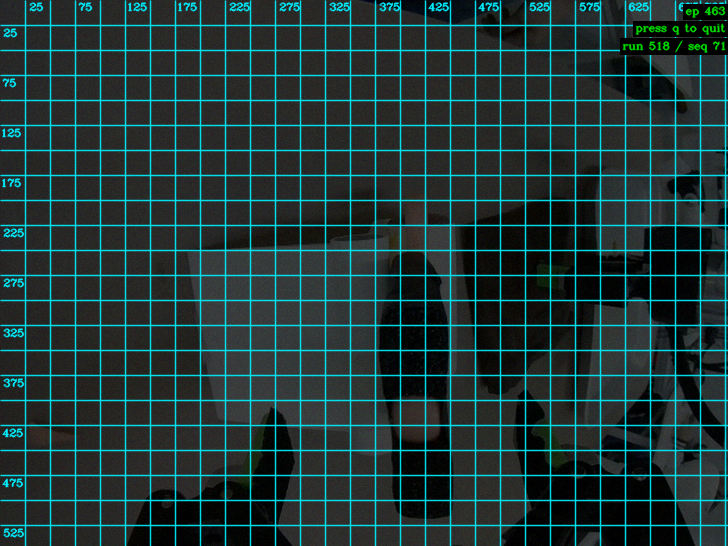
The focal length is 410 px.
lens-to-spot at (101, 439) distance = 19 cm.
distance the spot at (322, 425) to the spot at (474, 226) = 21 cm.
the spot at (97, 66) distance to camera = 17 cm.
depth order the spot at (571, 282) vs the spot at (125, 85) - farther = The spot at (571, 282).
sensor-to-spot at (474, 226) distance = 33 cm.
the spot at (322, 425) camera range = 21 cm.
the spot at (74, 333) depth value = 18 cm.
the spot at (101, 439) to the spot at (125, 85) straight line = 20 cm.
